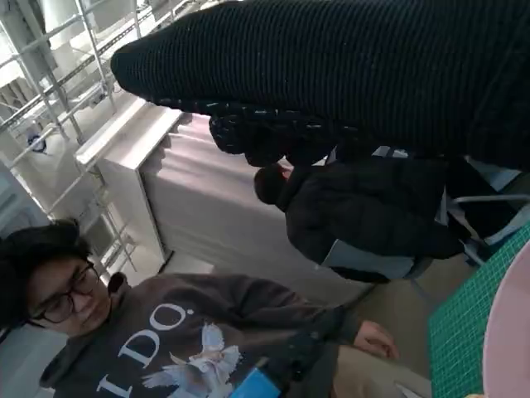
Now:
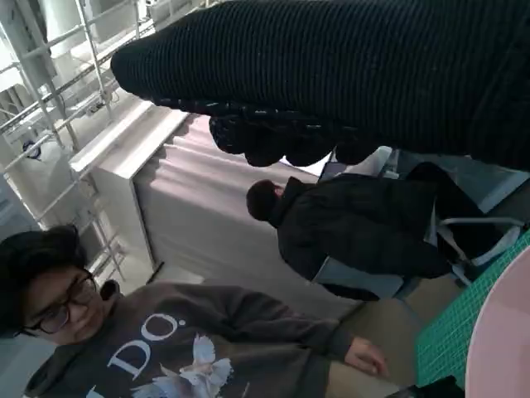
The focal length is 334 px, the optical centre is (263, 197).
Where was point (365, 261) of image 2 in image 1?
[374, 243]
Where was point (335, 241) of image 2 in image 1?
[343, 224]
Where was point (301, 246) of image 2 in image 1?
[308, 230]
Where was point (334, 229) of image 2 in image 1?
[342, 211]
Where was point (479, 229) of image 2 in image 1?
[491, 207]
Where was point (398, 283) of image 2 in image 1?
[409, 265]
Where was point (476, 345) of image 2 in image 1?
[495, 325]
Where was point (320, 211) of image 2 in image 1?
[327, 193]
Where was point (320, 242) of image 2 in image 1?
[327, 225]
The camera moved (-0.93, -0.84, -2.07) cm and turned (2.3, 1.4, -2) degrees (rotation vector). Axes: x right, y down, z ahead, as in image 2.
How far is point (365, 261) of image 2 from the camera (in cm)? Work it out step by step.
Same point in image 1: (374, 243)
Lens distortion: small
With the camera's turn undone = (374, 243) rotated by (-2.3, -1.4, 2) degrees = (364, 260)
Parallax in x = 364 - 365 = -1 px, too small to triangulate
Depth: about 129.3 cm
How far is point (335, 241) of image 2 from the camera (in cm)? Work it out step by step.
Same point in image 1: (343, 224)
Lens distortion: small
With the camera's turn undone = (343, 224) rotated by (-2.3, -1.4, 2) degrees = (334, 240)
Parallax in x = 334 - 335 = -1 px, too small to triangulate
Depth: about 136.0 cm
